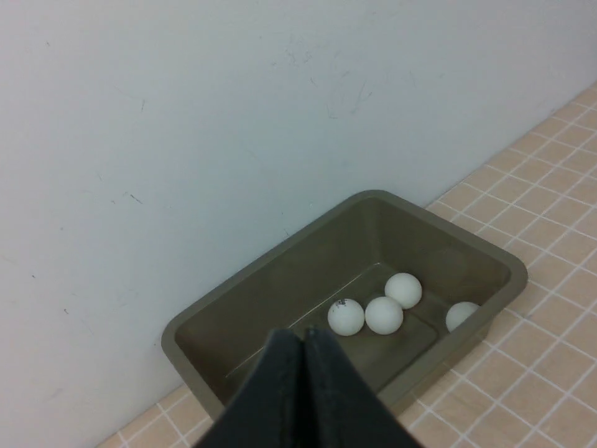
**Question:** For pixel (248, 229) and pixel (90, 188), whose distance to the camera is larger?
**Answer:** Pixel (248, 229).

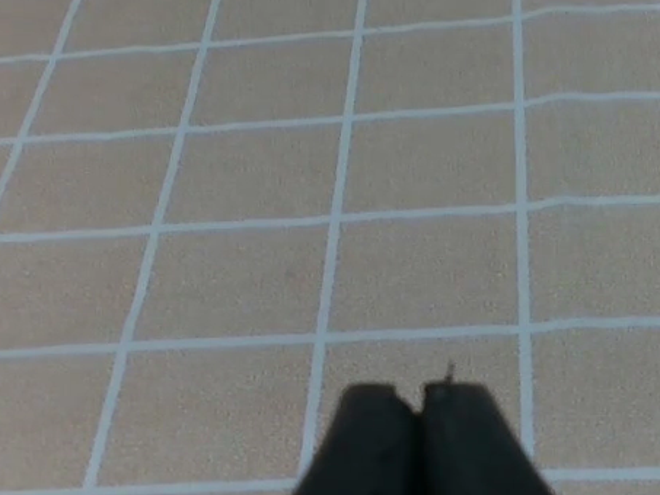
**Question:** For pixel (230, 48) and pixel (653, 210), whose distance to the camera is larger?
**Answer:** Pixel (230, 48).

